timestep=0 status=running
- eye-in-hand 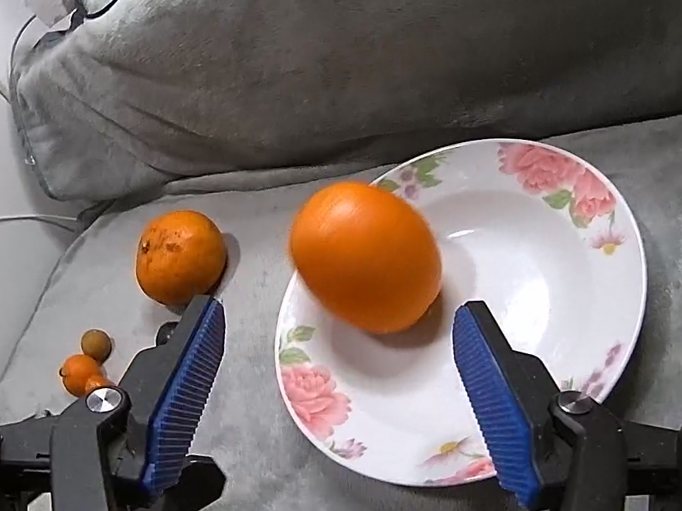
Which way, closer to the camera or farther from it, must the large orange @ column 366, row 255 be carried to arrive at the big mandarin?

farther

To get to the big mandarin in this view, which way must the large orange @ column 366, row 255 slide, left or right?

left

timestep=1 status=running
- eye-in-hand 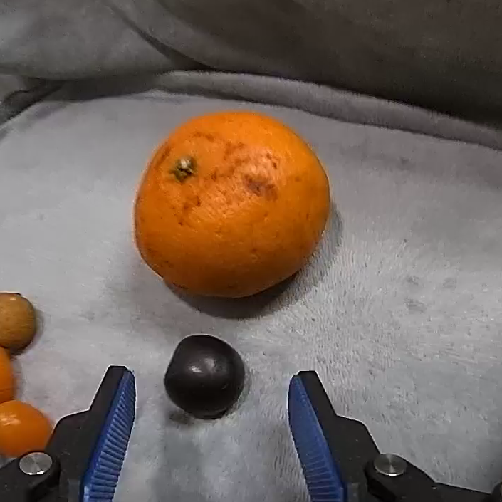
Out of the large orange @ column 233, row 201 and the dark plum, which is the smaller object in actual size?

the dark plum

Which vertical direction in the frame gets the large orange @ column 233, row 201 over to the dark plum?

down

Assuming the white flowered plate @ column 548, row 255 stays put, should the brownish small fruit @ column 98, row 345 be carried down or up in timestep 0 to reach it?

up

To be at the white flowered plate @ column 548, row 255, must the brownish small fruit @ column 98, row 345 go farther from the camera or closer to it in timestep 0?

closer

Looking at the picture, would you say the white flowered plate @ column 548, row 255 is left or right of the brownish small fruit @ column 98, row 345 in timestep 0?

right

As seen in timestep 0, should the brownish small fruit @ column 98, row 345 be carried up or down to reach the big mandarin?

up

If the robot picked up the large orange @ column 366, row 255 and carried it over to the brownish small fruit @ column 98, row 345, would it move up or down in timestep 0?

down

